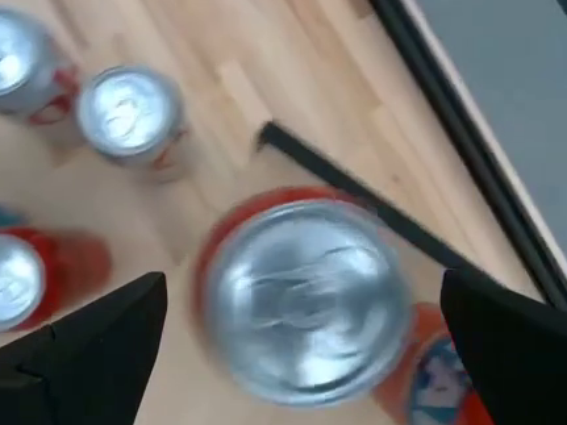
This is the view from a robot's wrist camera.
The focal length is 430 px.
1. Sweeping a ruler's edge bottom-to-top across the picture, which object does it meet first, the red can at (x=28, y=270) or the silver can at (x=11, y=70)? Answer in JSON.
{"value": "the red can"}
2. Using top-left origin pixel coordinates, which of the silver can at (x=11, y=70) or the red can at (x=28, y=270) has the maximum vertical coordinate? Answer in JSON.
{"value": "the red can"}
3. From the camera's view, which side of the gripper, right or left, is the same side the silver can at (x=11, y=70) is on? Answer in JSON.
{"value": "left"}
